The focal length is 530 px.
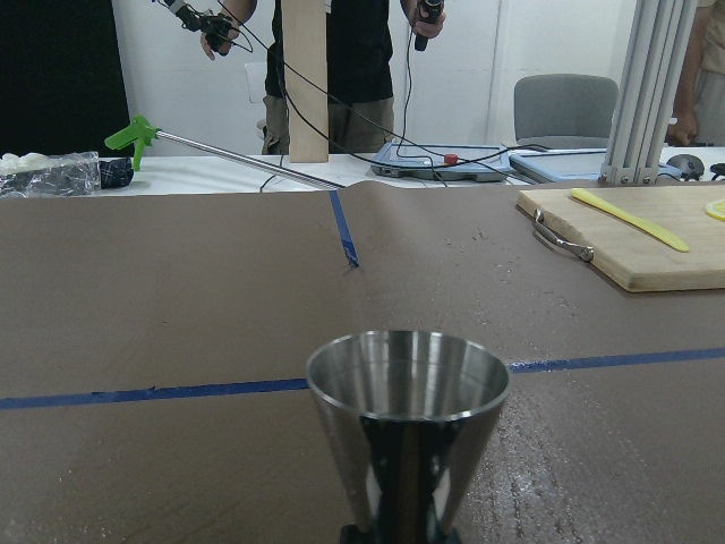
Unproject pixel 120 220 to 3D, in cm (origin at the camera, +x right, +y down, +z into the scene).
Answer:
(-26.0, -5.9, 56.5)

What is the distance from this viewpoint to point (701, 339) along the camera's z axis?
35.8 centimetres

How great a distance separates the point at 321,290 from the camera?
0.418 m

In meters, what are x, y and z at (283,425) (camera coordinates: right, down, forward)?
(-0.042, 0.080, 0.279)

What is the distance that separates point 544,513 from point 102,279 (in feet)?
1.220

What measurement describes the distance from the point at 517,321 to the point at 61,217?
488 mm

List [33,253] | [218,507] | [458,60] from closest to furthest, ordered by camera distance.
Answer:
[218,507] → [33,253] → [458,60]

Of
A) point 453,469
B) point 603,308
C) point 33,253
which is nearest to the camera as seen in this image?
point 453,469

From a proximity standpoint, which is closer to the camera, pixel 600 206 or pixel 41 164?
pixel 600 206

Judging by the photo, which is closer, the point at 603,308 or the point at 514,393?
the point at 514,393

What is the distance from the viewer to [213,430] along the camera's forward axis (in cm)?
27.5

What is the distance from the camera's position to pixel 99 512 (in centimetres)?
22.8

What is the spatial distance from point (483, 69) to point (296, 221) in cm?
224.5

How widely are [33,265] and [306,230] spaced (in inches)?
9.71

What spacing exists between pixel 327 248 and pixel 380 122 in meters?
1.167

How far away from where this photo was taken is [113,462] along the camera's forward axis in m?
0.254

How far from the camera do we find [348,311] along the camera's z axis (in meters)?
0.390

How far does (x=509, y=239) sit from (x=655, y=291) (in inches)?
5.66

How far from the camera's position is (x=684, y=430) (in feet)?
0.910

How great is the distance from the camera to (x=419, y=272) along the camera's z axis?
0.450 metres

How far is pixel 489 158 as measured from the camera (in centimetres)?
116.9

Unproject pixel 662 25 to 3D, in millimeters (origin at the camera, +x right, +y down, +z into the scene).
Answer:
(349, -291, 611)

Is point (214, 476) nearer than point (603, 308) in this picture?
Yes
